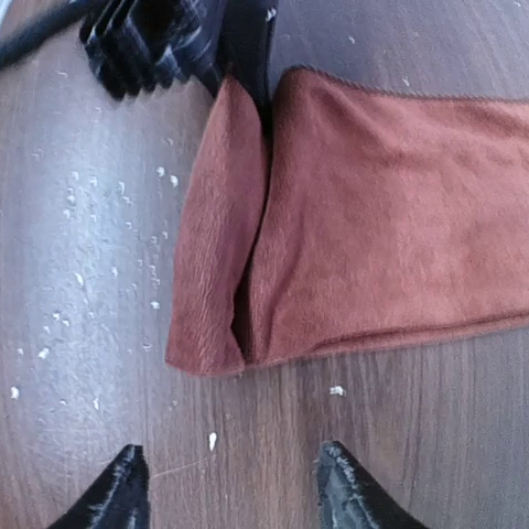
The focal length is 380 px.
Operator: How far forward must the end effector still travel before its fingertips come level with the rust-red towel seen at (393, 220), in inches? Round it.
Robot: I'd say 4 in.
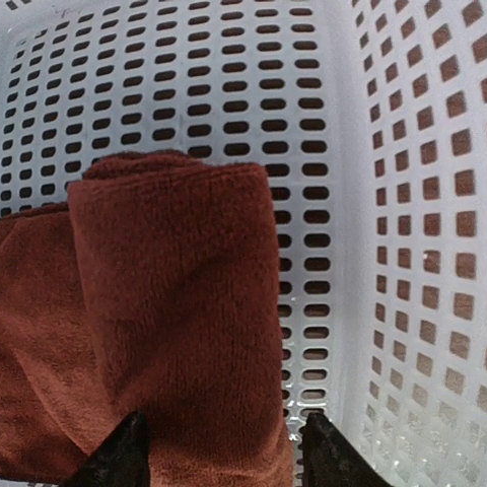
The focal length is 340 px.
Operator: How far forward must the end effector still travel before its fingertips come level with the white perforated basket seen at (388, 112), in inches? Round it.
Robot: I'd say 2 in.
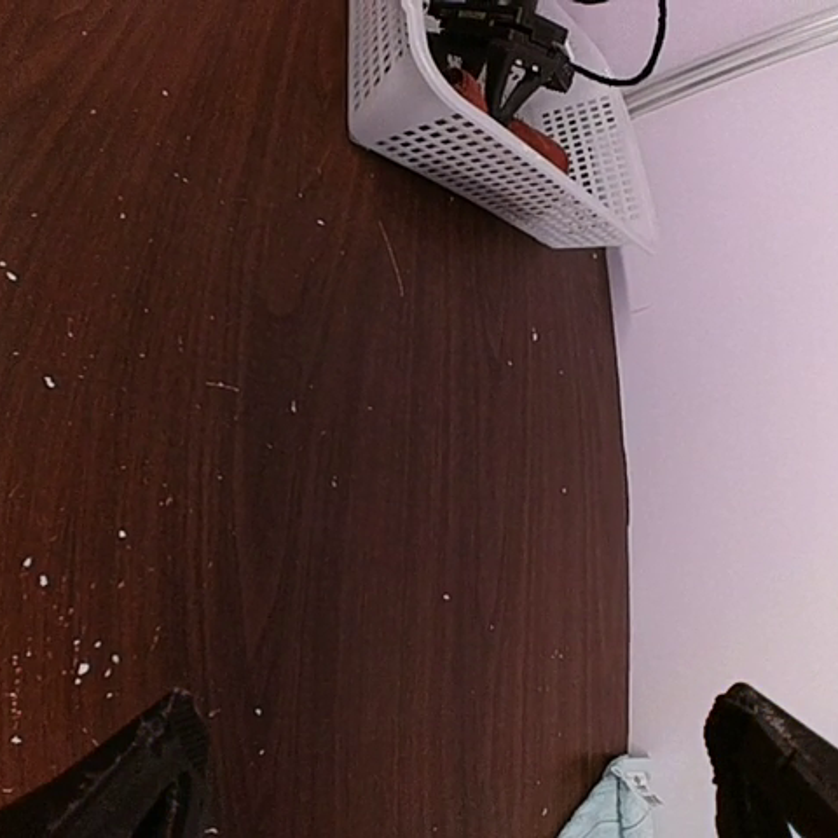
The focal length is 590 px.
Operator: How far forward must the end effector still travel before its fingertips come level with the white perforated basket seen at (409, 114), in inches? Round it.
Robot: I'd say 13 in.
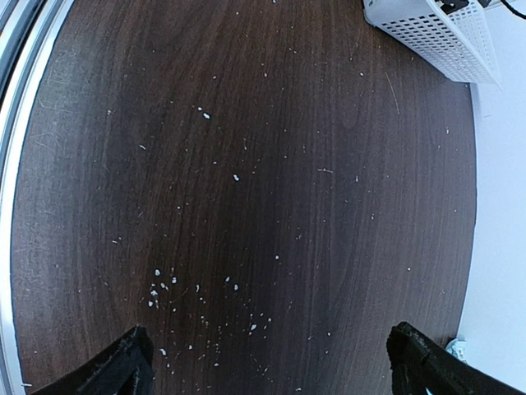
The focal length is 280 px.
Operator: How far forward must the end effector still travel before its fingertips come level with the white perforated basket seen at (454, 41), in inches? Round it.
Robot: I'd say 10 in.
